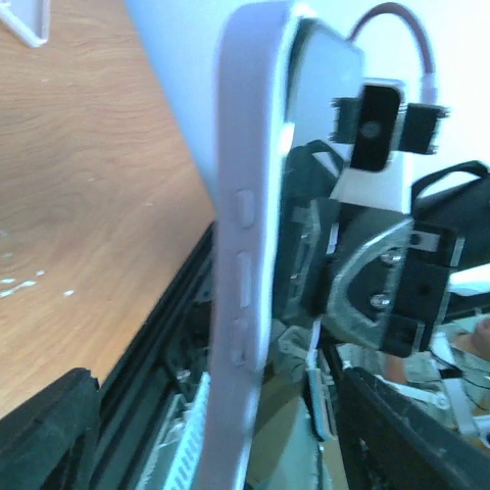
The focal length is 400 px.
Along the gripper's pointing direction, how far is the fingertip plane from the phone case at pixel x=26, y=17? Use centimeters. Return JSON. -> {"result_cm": 36.2}
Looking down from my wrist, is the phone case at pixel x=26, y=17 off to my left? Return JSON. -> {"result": true}
